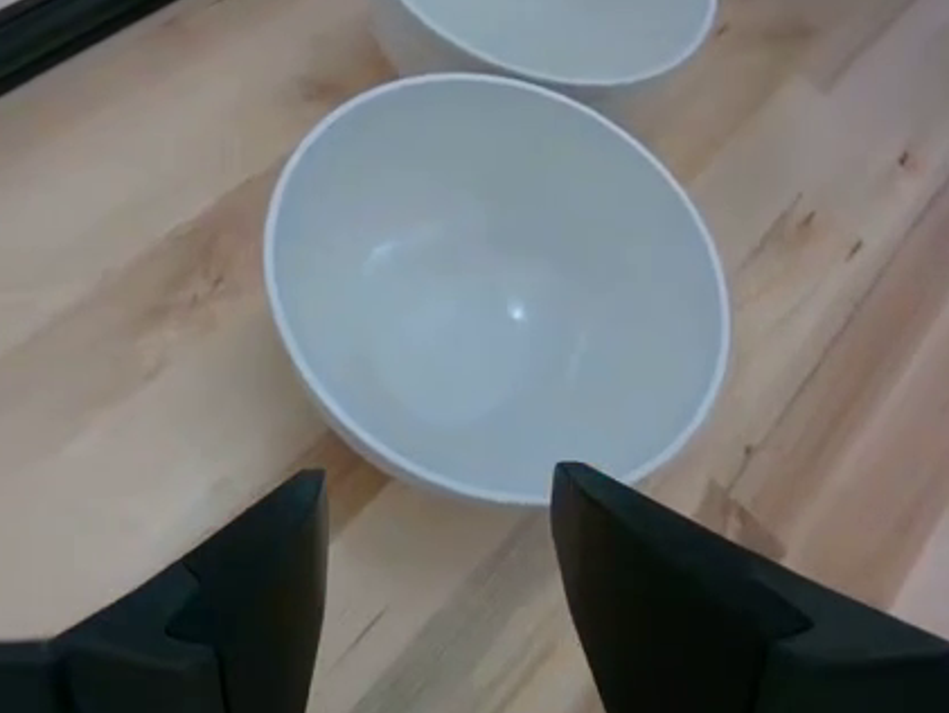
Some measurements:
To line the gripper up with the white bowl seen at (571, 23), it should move 9 cm to the right and 10 cm up.
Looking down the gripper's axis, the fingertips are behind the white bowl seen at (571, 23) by 32 cm.
